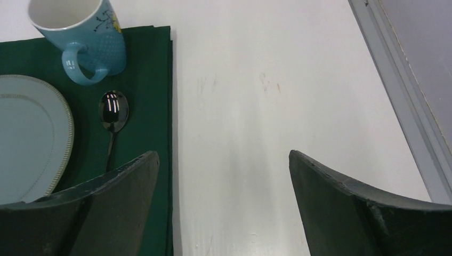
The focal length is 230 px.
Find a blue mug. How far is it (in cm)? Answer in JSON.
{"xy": [98, 45], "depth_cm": 26.7}
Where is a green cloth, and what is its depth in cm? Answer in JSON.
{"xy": [30, 57], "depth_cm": 34.9}
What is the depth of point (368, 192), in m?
0.080
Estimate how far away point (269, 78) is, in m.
0.335
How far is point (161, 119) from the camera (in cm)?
30.0
